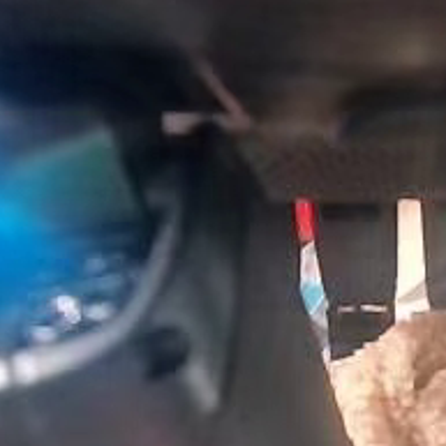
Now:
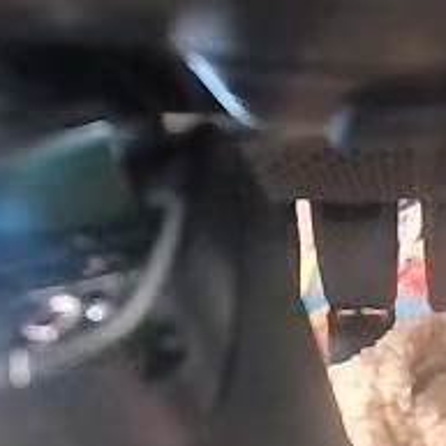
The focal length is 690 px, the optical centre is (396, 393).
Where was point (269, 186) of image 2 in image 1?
on the gripper
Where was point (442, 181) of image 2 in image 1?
on the gripper
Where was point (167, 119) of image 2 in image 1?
on the gripper
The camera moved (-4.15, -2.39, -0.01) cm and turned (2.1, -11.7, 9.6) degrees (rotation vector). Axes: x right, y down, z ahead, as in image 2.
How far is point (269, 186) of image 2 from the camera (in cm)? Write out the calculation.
Same point in image 1: it moves with the camera, so can't triangulate
Estimated depth ~ 7.2 cm
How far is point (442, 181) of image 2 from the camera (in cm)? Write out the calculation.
Same point in image 1: it moves with the camera, so can't triangulate
Estimated depth ~ 7.3 cm
